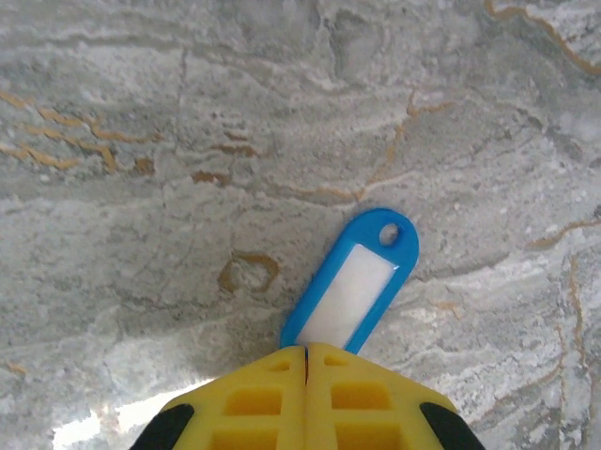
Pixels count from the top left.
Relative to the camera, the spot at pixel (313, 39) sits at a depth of 7.7cm.
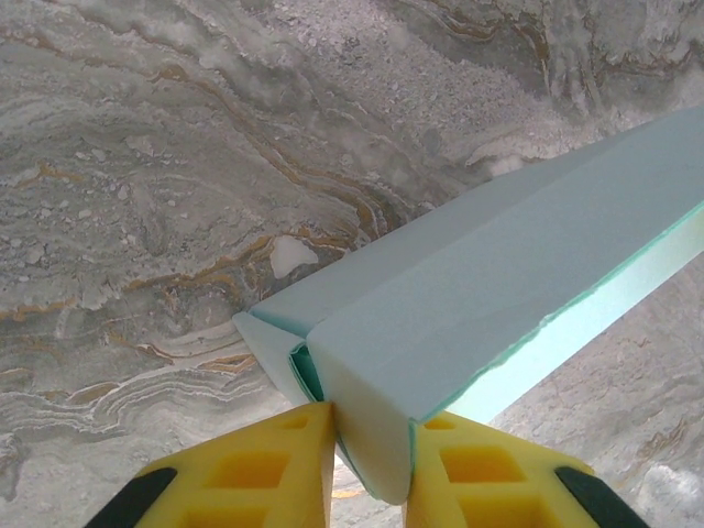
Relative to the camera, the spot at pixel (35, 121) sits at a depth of 16.1cm.
